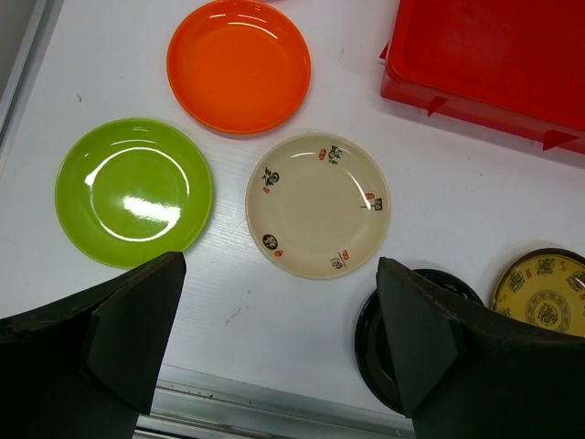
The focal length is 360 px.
pixel (x=431, y=163) depth (from camera)	403mm.
depth at pixel (x=435, y=330)	87mm.
dist pixel (x=441, y=213) to pixel (x=431, y=163)	58mm.
camera proximity pixel (x=530, y=54) vs pixel (x=474, y=109)	Pixel (x=474, y=109).
pixel (x=263, y=103) distance from lens	381mm.
camera depth of pixel (x=441, y=213)	398mm.
pixel (x=162, y=241) z distance from camera	357mm.
